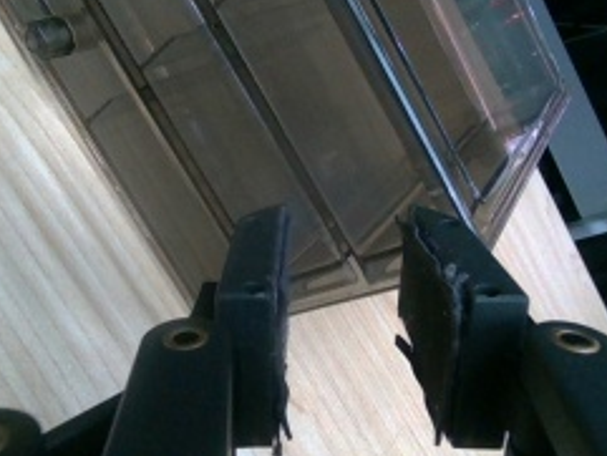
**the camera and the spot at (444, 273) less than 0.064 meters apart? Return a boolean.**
False

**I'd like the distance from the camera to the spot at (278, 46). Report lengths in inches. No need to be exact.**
The spot at (278, 46) is at a depth of 5 inches.

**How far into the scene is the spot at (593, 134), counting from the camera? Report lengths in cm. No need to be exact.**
The spot at (593, 134) lies at roughly 155 centimeters from the camera.

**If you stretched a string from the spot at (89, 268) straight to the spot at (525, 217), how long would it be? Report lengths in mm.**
In the real scene, the spot at (89, 268) and the spot at (525, 217) are separated by 345 millimeters, point to point.

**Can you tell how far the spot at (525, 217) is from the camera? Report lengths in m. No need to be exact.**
Seen from the camera, the spot at (525, 217) lies at a depth of 0.42 meters.

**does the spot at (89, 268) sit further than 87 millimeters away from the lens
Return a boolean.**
True

